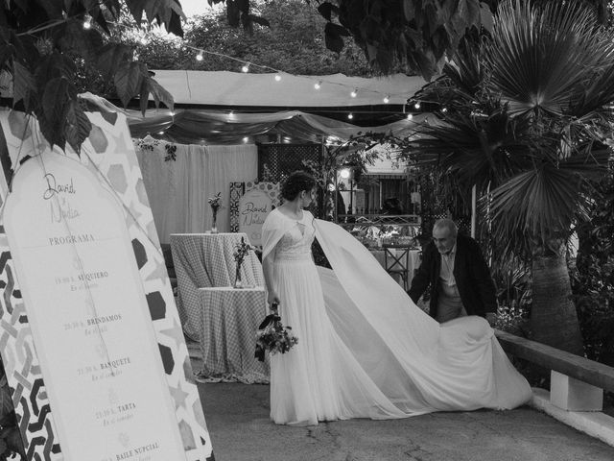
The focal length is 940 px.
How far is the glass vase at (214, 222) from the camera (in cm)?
1273.8
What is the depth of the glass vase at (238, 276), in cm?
979.7
